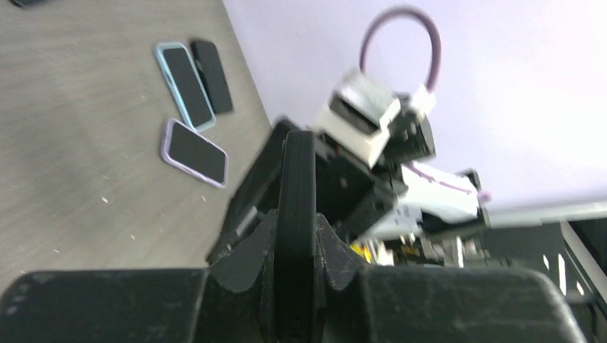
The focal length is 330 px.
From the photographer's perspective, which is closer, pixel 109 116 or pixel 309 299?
pixel 309 299

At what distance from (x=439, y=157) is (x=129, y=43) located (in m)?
0.721

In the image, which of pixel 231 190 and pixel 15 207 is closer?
pixel 15 207

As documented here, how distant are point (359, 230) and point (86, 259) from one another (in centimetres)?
32.5

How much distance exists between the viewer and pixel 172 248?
491mm

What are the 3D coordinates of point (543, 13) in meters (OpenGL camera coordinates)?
(0.481, 0.316, -0.650)

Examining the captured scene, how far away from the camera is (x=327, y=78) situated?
811mm

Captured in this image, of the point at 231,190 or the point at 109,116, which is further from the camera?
the point at 231,190

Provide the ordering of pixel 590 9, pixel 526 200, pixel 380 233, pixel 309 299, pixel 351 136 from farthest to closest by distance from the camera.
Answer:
1. pixel 526 200
2. pixel 590 9
3. pixel 380 233
4. pixel 351 136
5. pixel 309 299

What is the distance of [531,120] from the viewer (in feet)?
2.436

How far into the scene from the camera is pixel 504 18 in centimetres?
66.9

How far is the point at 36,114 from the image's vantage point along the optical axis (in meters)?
0.351

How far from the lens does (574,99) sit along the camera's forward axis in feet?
2.310

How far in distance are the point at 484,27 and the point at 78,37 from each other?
2.424 feet

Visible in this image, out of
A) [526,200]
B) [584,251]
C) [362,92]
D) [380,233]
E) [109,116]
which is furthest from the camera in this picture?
[584,251]

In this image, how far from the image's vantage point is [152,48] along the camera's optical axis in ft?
1.732

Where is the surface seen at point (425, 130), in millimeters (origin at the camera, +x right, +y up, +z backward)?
(113, 38, -301)

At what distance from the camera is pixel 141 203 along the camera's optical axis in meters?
0.455

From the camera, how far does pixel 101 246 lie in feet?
1.277

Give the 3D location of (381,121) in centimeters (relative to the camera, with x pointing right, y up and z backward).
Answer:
(5.2, 3.4, -21.9)

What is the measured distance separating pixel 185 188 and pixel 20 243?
242 millimetres

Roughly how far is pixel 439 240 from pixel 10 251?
0.575 metres

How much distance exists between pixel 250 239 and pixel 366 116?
15.2 cm
